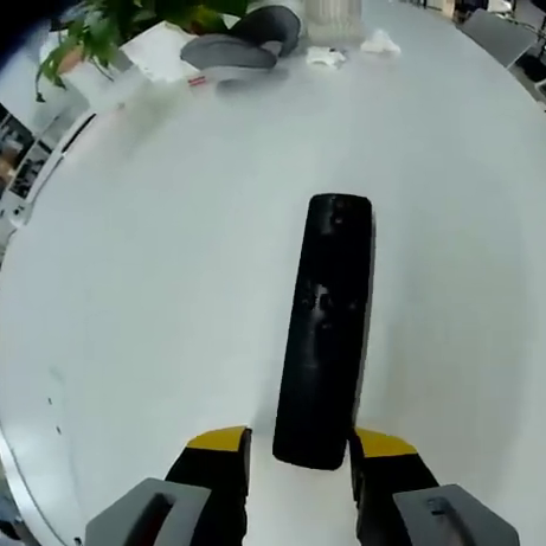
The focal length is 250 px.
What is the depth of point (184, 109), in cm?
21.1
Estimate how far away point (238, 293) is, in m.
0.152
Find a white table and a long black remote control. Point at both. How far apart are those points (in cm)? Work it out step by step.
White table: at (149, 295), depth ≈ 16.1 cm
Long black remote control: at (323, 326), depth ≈ 12.0 cm
Offset across the image ≈ 12.5 cm
Depth offset = 16.1 - 12.0 = 4.1 cm
Straight-line distance = √(offset across the image² + depth offset²) = √(12.5² + 4.1²) = 13.2 cm
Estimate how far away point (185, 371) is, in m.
0.146
